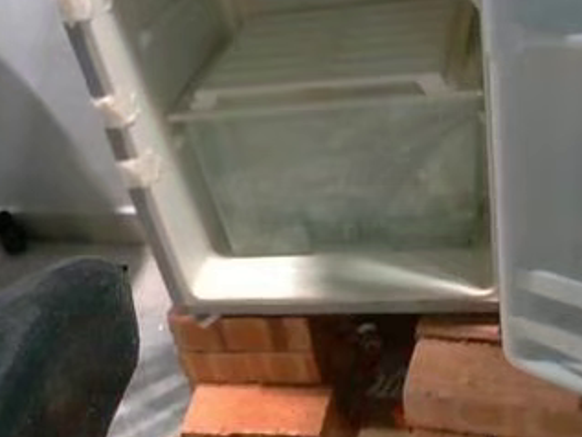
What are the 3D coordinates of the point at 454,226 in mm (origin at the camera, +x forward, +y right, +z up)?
(941, 207, -11)

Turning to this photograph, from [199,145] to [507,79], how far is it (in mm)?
471

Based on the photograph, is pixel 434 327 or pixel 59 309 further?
pixel 434 327

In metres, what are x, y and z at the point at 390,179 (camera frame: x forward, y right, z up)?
(0.919, 0.122, 0.048)

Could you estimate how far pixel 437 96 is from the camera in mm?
830

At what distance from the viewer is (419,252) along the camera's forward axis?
965 mm

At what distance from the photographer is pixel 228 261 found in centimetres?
103.9

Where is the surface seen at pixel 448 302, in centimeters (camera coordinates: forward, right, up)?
(90.2, 19.2, -10.2)

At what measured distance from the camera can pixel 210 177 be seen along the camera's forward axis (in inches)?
38.32

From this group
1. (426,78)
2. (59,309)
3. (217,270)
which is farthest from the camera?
(217,270)

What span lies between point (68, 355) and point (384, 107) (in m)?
0.81

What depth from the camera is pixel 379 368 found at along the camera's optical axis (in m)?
1.15

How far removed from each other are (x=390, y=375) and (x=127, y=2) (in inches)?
25.35

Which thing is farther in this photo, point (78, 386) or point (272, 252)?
point (272, 252)

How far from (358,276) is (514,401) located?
0.821 ft

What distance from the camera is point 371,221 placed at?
37.85 inches

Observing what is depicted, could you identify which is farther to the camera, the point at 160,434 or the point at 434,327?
the point at 160,434

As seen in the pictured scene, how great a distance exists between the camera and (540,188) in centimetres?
61.5

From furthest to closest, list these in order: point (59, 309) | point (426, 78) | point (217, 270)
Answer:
point (217, 270) > point (426, 78) > point (59, 309)

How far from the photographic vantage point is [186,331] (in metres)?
1.05

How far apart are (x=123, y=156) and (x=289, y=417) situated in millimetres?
421

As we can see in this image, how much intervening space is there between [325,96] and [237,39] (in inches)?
8.52

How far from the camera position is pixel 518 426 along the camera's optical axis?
0.83 metres
